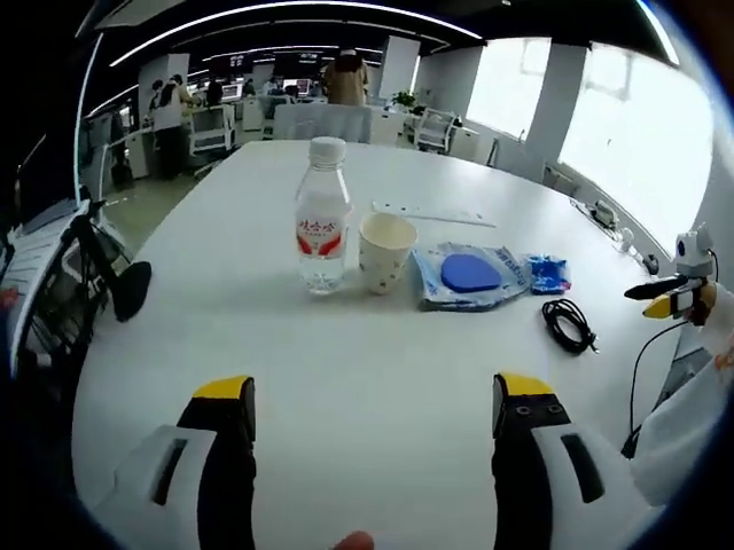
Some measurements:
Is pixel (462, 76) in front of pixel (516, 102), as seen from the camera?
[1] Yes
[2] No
[2] No
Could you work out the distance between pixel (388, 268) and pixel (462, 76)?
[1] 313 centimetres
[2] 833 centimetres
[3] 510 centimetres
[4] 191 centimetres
[3] 510 centimetres
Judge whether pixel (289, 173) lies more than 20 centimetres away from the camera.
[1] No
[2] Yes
[2] Yes
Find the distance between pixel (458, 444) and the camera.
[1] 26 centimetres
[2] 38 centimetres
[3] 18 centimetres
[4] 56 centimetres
[3] 18 centimetres
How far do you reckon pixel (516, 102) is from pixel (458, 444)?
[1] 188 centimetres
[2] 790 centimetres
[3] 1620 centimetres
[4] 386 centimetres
[4] 386 centimetres
